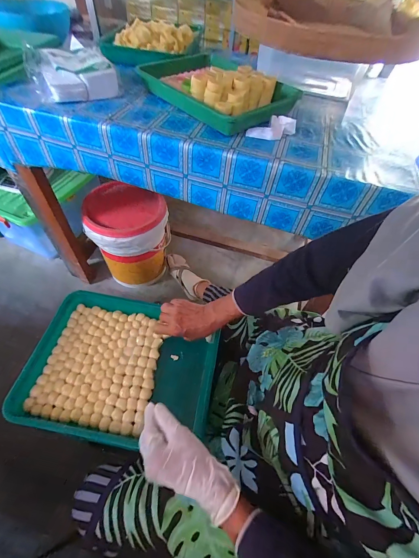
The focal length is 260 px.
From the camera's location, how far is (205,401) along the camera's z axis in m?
0.548

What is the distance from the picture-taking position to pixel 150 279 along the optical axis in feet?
3.790

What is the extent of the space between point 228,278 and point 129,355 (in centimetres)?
76.9

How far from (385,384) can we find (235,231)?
1275 mm

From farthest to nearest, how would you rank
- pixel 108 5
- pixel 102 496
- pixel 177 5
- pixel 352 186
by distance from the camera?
pixel 177 5
pixel 108 5
pixel 352 186
pixel 102 496

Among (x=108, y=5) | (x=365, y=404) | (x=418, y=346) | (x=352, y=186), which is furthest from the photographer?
(x=108, y=5)

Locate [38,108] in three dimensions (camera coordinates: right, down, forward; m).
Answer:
(-0.376, -0.376, 0.557)

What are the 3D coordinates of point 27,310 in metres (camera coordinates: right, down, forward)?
(-0.731, 0.124, 1.025)

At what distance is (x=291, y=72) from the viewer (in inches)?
31.66

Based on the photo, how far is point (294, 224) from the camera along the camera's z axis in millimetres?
589

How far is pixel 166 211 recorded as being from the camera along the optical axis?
0.974 m

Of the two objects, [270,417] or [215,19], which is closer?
[270,417]

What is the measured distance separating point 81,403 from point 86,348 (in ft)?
0.352

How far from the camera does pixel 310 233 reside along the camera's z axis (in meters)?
0.596

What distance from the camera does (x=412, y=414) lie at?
0.176 m

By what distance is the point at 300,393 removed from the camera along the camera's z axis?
0.353 meters

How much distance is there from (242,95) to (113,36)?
58.4cm

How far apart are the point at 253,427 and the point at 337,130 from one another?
0.678 meters

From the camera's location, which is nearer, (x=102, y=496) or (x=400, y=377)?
(x=400, y=377)

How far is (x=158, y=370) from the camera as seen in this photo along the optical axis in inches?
21.71

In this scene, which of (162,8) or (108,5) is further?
(162,8)

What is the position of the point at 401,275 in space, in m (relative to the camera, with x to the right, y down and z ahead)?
(0.155, -0.003, 0.209)

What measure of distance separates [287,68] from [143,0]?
1.216 m
